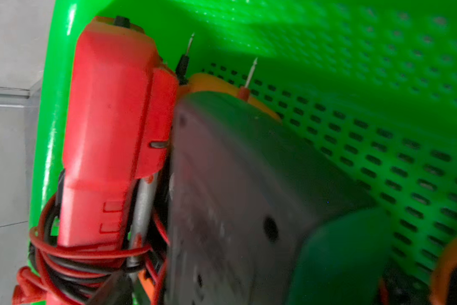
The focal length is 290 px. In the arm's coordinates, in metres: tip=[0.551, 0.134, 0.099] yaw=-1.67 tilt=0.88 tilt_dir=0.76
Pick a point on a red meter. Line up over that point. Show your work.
Red meter: at (125, 85)
Where the gripper would land: (235, 285)
Error right in the picture ~ -0.064 m
Error up in the picture ~ 0.069 m
Picture right, in the arm's axes = (cos(yaw), sin(yaw)) = (cos(-1.67), sin(-1.67)) = (-0.099, -0.995)
Picture up, in the arm's axes = (-sin(yaw), cos(yaw)) = (0.995, -0.099)
Move = error right * picture right + error up * picture up = -0.064 * (-0.099, -0.995) + 0.069 * (0.995, -0.099) = (0.075, 0.057) m
Target = tip + move = (0.551, 0.134) + (0.075, 0.057) = (0.626, 0.191) m
Distance to move = sqrt(0.075**2 + 0.057**2) = 0.094 m
Lined up to begin with (within 0.02 m)? 0.094 >= 0.02, so no
